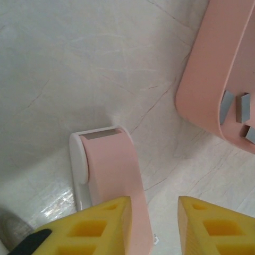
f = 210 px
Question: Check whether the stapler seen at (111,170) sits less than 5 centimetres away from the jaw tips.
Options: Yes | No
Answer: Yes

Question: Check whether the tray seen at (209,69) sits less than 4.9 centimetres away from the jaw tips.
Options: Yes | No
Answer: No

